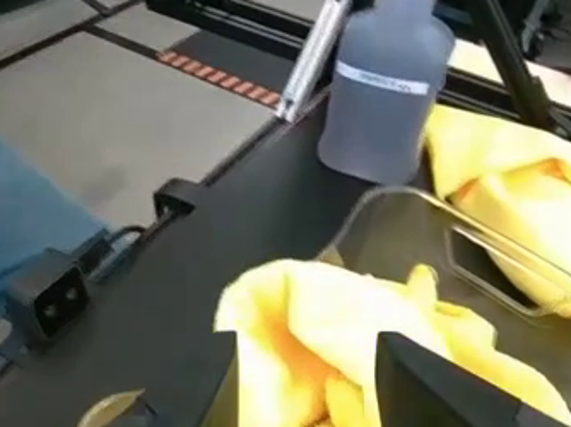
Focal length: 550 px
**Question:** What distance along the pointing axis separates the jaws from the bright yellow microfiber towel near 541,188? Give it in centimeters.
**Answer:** Something like 34.0cm.

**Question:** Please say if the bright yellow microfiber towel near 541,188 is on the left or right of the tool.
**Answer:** Looks like right.

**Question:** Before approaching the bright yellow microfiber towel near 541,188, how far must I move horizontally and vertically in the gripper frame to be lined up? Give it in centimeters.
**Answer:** It's 21.6cm to the right and 4.6cm down in the gripper's frame.

